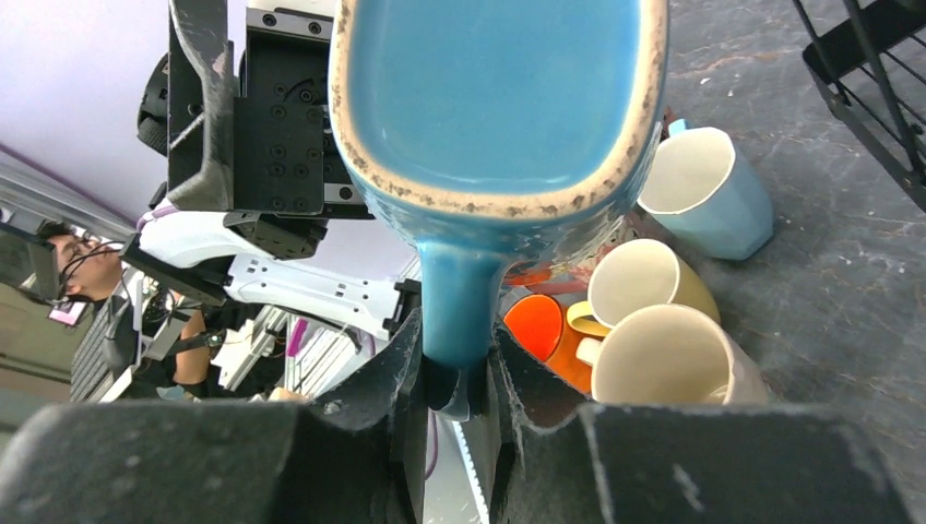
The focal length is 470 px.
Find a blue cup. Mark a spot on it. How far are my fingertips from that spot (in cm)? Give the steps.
Where the fingertips would meet: at (455, 316), depth: about 15.0 cm
Blue cup: at (705, 199), depth: about 34.9 cm
Forward = object depth - fingertip depth = 34.9 - 15.0 = 19.9 cm
Right of the fingertips: about 18.4 cm
Down from the fingertips: about -6.5 cm
Total distance = sqrt(forward^2 + right^2 + down^2) = sqrt(19.9^2 + 18.4^2 + (-6.5)^2) = 27.9 cm
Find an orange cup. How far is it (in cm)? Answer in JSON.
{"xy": [535, 319], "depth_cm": 46.6}
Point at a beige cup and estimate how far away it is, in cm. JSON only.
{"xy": [666, 359], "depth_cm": 33.4}
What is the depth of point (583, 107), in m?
0.07
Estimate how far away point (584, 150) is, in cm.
7.2
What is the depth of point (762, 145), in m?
0.46
